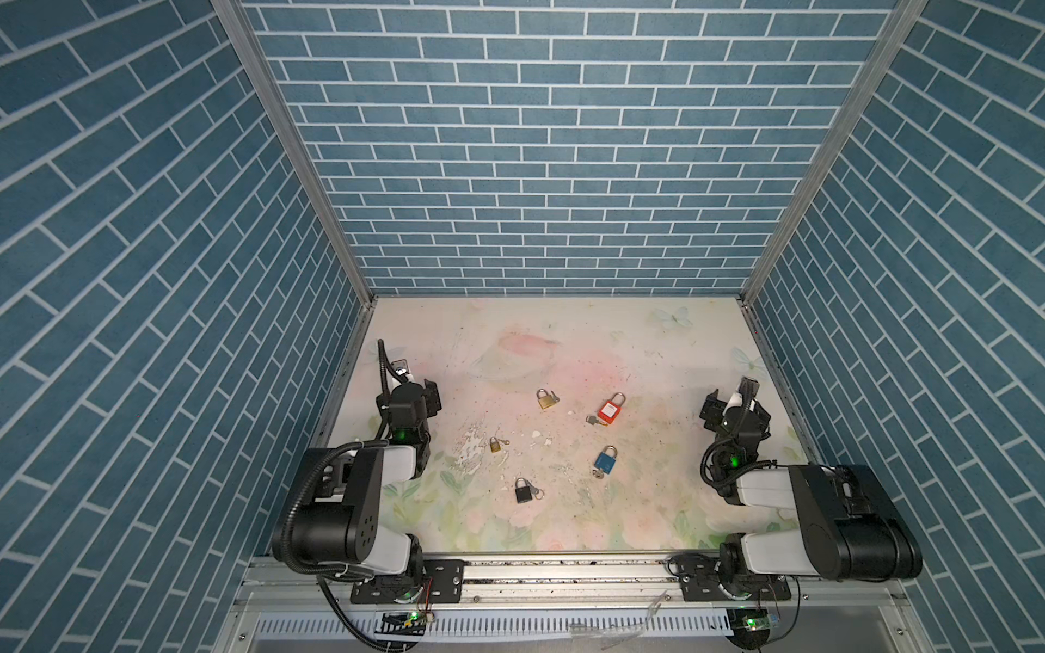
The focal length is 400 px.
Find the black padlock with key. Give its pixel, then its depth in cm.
(524, 492), 85.5 cm
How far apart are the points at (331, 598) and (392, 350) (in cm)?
58.2
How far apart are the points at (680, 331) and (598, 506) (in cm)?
56.8
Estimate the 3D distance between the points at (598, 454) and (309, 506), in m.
0.606
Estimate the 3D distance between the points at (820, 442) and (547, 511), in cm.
68.4
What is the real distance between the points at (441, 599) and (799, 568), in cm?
58.9
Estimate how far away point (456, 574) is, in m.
0.753
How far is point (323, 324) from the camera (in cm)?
104.2
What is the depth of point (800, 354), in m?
1.038
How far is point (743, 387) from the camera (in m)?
0.770
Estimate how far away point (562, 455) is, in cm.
91.3
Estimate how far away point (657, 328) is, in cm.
116.4
